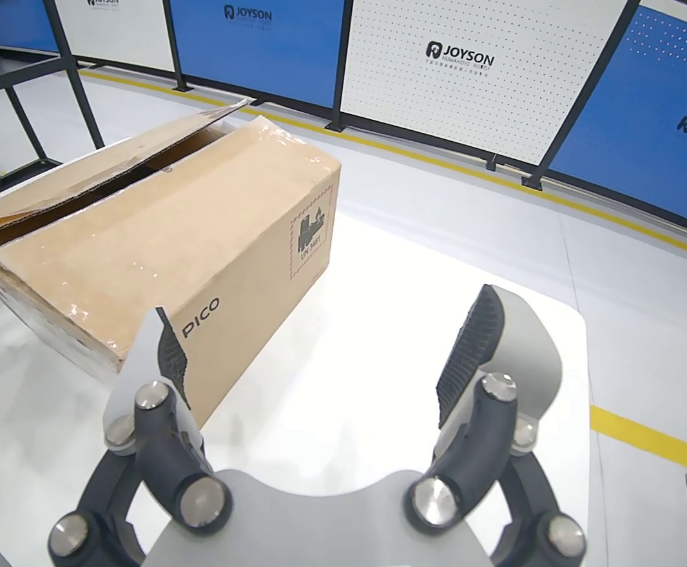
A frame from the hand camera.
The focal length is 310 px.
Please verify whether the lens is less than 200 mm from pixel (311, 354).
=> no
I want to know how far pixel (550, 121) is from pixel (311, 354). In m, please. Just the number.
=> 2.408
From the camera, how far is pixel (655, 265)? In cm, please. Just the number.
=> 173.9
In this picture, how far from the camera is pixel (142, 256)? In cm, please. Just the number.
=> 23.1
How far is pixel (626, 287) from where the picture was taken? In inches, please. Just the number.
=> 61.5
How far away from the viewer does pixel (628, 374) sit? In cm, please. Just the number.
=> 119.9
